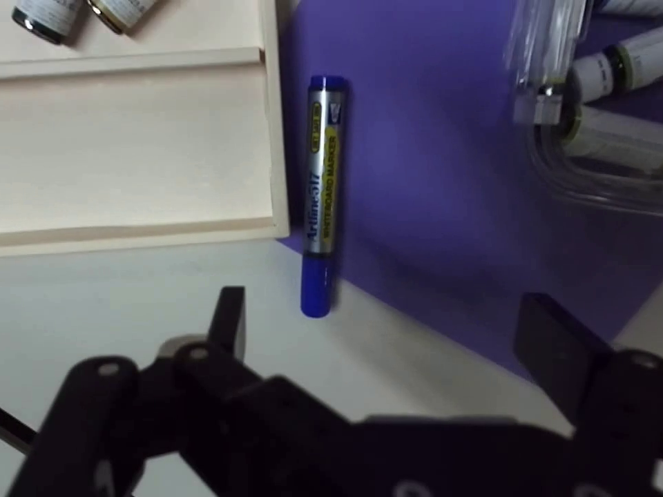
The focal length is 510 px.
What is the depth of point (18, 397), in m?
0.314
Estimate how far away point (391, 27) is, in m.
0.257
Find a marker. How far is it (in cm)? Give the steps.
Pixel: (323, 193)
Opposite edges: (315, 317), (328, 76)
Span in the image = √((328 − 315)² + (317 − 76)²) = 241 px
Real span ≈ 13.2 cm
Distance from the camera = focal length × real span / span in the image = 510 × 13.2 / 241 = 27.9 cm
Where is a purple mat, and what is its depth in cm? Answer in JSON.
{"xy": [425, 173], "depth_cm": 27.7}
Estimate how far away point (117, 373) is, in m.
0.105
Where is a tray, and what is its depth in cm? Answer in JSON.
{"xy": [107, 155], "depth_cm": 26.9}
